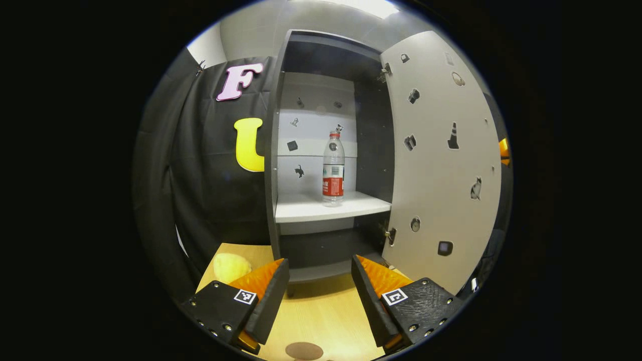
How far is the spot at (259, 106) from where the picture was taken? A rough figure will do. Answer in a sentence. Seen from the camera, the spot at (259, 106) lies at a depth of 29 in.
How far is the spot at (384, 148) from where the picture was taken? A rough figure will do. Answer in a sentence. Seen from the camera, the spot at (384, 148) lies at a depth of 20 in.
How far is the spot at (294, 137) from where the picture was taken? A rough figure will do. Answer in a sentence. Seen from the camera, the spot at (294, 137) lies at a depth of 25 in.
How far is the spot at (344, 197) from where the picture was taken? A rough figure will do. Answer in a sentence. Seen from the camera, the spot at (344, 197) lies at a depth of 22 in.
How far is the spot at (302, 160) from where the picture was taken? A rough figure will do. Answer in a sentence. Seen from the camera, the spot at (302, 160) lies at a depth of 25 in.
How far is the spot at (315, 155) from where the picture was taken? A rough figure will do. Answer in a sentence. Seen from the camera, the spot at (315, 155) lies at a depth of 26 in.
